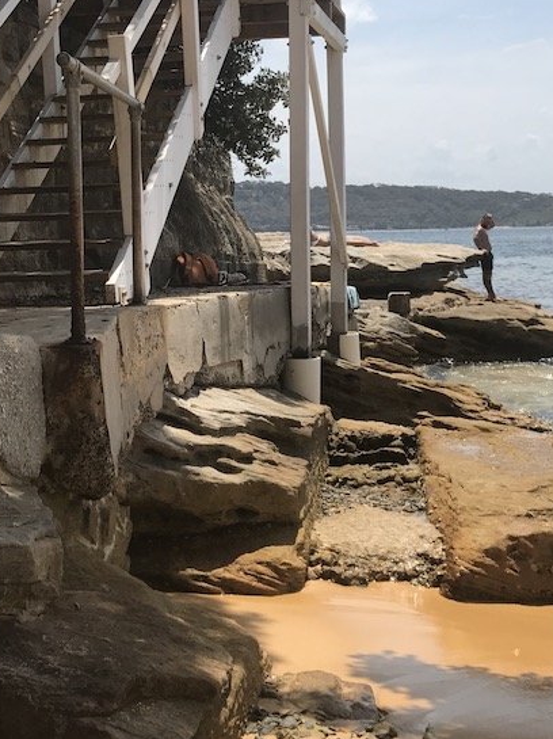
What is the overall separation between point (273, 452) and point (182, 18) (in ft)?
11.5

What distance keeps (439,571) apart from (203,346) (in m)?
1.89

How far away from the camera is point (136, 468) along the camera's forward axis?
197 inches

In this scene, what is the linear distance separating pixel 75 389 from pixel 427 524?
3.00 metres

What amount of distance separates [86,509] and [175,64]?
17.6 ft

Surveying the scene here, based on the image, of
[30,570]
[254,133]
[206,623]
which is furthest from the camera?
[254,133]

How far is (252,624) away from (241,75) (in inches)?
421

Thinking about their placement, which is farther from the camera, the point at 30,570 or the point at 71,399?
the point at 71,399

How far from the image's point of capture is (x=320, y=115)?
342 inches

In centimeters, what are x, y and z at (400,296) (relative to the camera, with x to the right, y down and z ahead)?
(214, -127, 1918)

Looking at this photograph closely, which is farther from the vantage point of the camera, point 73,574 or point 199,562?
point 199,562

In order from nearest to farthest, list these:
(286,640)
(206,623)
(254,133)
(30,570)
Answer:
(30,570) < (206,623) < (286,640) < (254,133)

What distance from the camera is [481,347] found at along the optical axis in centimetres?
1939

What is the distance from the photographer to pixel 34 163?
7.13 metres

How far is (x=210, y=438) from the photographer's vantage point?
5.66m

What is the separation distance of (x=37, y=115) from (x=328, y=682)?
5642 mm

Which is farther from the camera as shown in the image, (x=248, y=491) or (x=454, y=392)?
(x=454, y=392)

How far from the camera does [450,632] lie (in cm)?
499

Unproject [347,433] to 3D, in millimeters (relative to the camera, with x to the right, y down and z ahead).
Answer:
(537, 474, 8472)

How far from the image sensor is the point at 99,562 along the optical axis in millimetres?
3855

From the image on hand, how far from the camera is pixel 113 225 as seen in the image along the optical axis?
7066mm

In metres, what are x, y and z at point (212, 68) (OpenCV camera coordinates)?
(-0.49, -2.29, 8.30)

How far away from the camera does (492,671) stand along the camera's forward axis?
451 centimetres
